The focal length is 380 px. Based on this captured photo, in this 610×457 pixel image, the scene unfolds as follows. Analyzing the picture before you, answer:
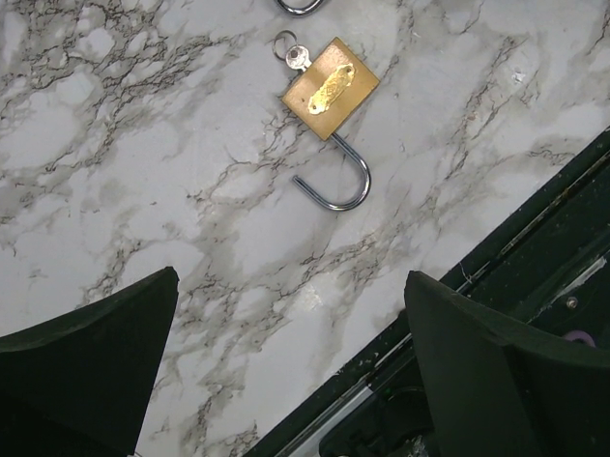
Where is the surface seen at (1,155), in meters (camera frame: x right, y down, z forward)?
(-0.272, -0.066, 0.337)

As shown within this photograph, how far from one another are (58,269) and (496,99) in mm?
427

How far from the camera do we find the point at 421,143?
330 mm

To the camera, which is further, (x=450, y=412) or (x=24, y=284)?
(x=24, y=284)

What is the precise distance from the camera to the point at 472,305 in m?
0.105

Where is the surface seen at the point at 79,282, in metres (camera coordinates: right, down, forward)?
(-0.216, 0.052, 0.360)

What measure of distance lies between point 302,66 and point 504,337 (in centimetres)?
28.6

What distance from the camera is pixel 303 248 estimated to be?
13.79 inches

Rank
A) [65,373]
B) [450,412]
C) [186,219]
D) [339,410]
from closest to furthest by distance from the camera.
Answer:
1. [65,373]
2. [450,412]
3. [186,219]
4. [339,410]

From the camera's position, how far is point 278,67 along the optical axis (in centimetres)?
31.9

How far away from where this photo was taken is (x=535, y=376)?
6.5cm

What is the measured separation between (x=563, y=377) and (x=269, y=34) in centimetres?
32.3

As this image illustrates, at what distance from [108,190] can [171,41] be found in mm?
142

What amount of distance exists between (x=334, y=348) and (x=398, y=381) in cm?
7.3

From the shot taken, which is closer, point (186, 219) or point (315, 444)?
point (186, 219)

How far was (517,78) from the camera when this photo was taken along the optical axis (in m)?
0.318

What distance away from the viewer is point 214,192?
34.1 centimetres

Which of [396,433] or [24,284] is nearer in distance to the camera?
[396,433]

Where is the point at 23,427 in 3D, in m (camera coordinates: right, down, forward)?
(-0.052, 0.037, 0.070)

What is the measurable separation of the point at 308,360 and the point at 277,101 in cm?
24.6

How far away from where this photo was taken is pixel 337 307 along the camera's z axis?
1.185 feet

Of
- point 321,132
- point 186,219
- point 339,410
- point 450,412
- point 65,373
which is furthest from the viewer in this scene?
point 339,410

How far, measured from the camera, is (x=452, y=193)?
0.338 m
